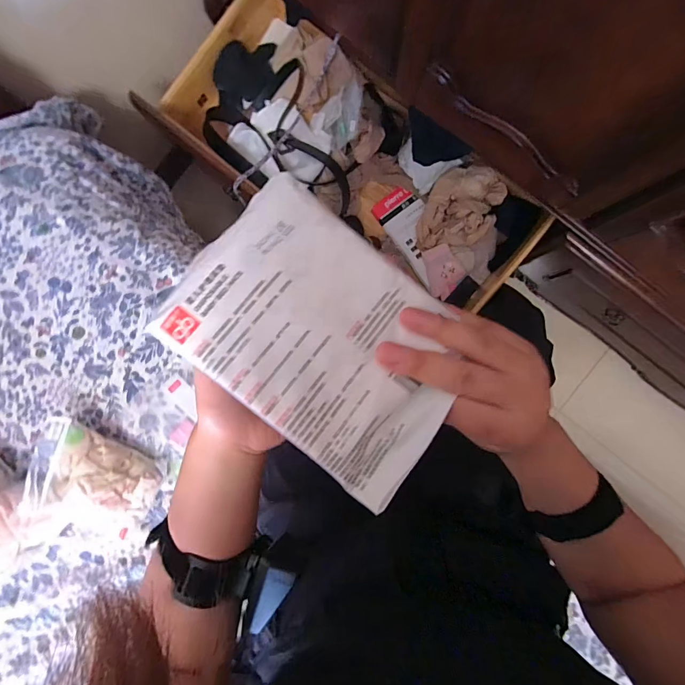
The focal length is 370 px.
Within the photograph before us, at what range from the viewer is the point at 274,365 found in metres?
0.208

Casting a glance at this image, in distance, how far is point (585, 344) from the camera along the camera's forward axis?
1144 millimetres

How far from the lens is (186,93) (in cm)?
83.5

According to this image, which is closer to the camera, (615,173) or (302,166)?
(615,173)

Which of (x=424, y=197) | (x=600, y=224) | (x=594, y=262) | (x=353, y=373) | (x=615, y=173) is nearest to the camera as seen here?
(x=353, y=373)

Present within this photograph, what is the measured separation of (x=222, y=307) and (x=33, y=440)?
0.528 meters

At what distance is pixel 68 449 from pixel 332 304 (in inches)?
18.45

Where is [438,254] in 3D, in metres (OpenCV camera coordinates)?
(0.226, -0.208, 0.872)

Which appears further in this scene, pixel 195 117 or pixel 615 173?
pixel 195 117

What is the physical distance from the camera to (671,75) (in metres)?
0.412

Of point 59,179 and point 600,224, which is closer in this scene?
point 59,179

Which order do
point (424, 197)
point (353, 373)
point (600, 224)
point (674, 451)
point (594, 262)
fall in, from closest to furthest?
point (353, 373) < point (600, 224) < point (594, 262) < point (424, 197) < point (674, 451)

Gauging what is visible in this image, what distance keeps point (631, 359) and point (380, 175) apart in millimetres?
795

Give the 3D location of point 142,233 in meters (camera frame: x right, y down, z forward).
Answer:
(-0.307, -0.168, 0.567)

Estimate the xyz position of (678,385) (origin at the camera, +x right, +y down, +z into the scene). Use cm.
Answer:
(81.3, 10.4, 89.4)

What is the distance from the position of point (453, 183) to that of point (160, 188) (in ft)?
2.030

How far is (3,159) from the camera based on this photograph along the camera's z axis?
53.7 centimetres

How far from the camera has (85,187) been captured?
0.573 meters

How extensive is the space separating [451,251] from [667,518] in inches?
52.91

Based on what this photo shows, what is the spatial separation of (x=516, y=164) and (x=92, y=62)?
0.989 metres

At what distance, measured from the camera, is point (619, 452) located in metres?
1.419

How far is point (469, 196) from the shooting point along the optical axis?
820mm

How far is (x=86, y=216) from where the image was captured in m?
0.541
